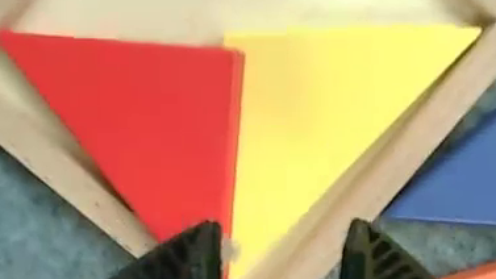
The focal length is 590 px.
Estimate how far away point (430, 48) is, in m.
0.156
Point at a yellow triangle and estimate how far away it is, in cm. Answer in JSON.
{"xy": [325, 91], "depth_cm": 15.7}
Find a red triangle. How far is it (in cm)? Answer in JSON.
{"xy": [149, 108], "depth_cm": 16.0}
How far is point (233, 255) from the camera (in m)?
0.162
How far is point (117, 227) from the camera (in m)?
0.163
